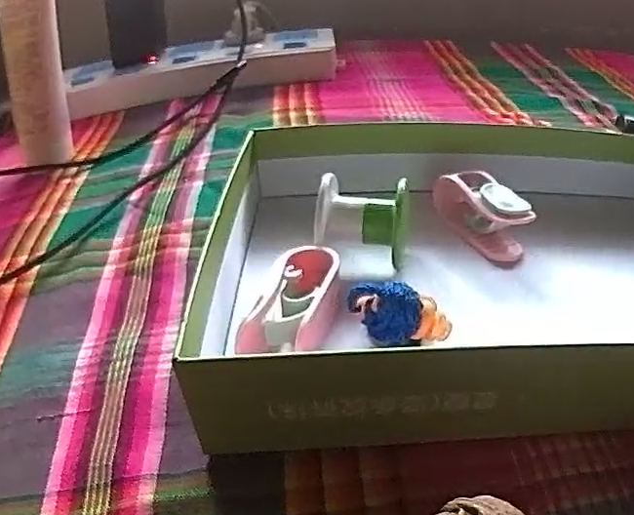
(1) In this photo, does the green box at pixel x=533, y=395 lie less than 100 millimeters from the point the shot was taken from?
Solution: no
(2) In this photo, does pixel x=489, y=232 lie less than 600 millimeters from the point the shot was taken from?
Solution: yes
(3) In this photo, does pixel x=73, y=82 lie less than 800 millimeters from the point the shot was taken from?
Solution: yes
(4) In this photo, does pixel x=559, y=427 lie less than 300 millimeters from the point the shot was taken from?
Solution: yes
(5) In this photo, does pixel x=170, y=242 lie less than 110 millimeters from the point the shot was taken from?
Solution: no
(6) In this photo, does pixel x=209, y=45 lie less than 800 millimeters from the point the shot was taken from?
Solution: yes
